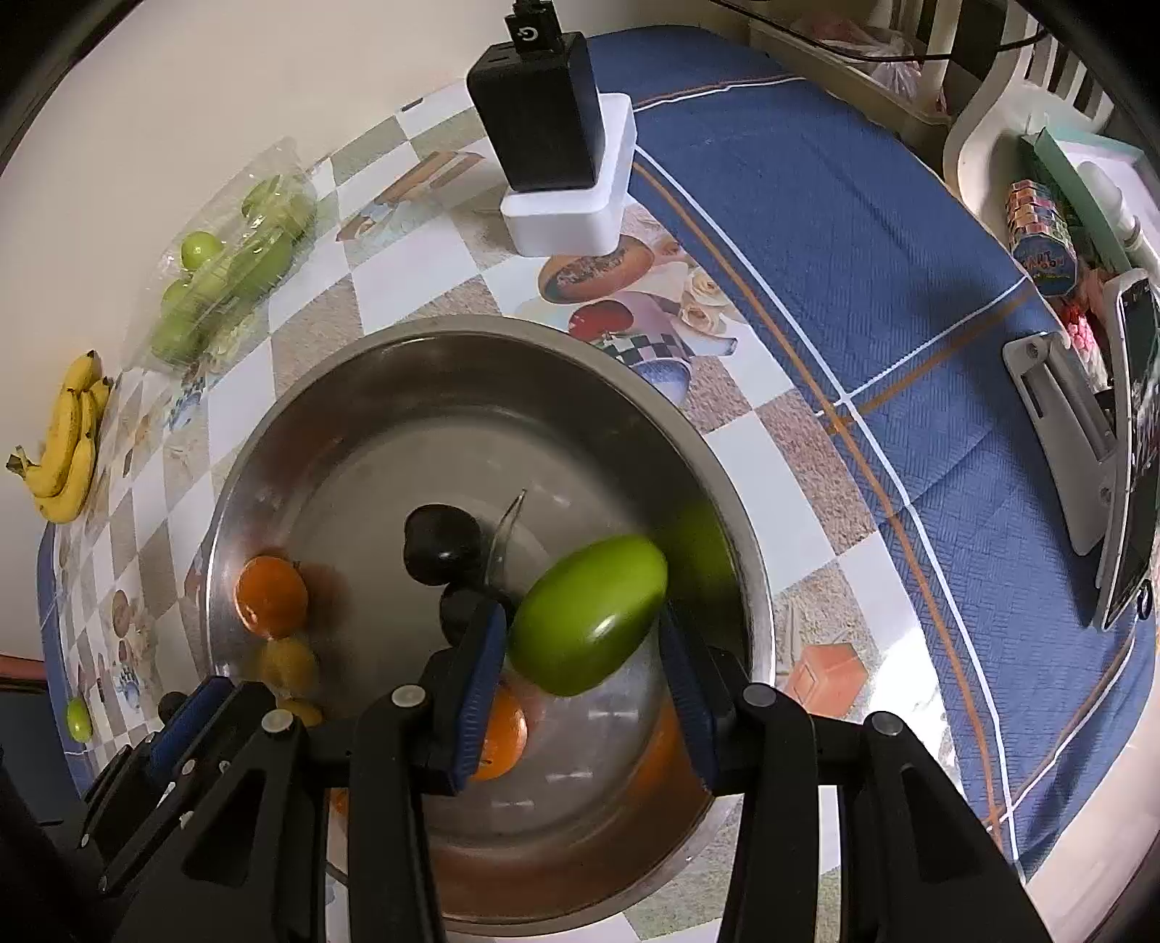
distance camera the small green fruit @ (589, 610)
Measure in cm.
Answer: I'd say 11.1 cm.
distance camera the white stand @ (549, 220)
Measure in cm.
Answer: I'd say 16.3 cm.
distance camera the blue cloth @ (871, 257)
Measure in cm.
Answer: I'd say 15.6 cm.
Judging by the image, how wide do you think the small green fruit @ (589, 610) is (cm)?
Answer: 3.2 cm
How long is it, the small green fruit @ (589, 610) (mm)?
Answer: I make the small green fruit @ (589, 610) about 52 mm.
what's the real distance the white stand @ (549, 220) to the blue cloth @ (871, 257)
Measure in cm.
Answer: Estimated: 15.4 cm.
